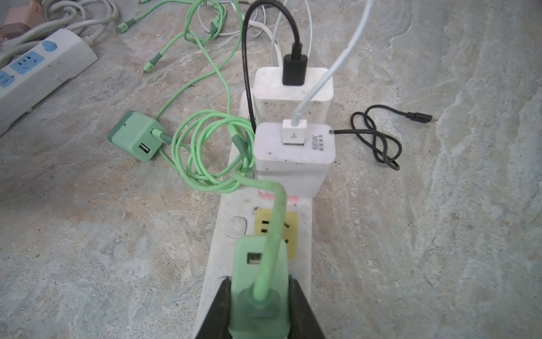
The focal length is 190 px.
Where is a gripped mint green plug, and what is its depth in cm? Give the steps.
Pixel: (136, 130)
Edge pixels: (119, 120), (157, 149)
Apparent size = √((157 − 119)² + (149 − 120)²) = 48 px
Physical size ≈ 5.0 cm
Distance = focal length × physical size / apparent size = 190 × 5.0 / 48 = 19.8 cm
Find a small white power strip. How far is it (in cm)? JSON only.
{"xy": [55, 61], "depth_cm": 26.2}
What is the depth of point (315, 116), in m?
0.154
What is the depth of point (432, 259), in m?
0.167
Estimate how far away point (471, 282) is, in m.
0.159
